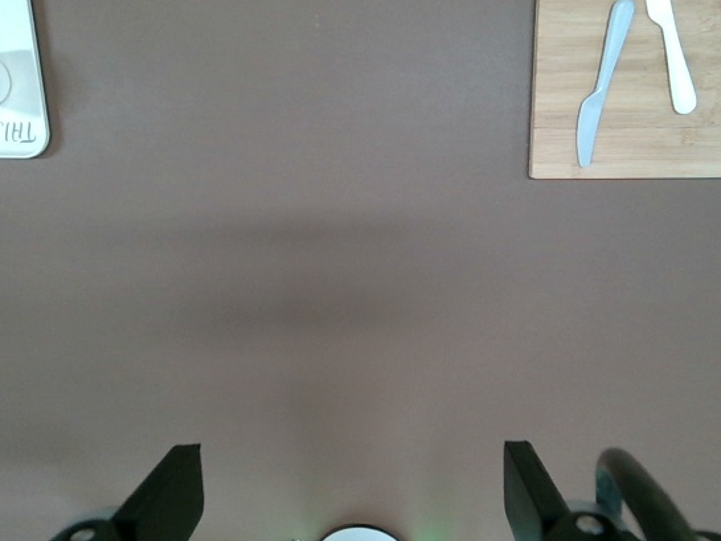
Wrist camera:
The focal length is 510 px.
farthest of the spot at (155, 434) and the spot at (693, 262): the spot at (155, 434)
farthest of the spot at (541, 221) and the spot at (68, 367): the spot at (68, 367)
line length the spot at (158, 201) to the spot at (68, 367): 272 millimetres
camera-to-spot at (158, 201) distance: 640 millimetres
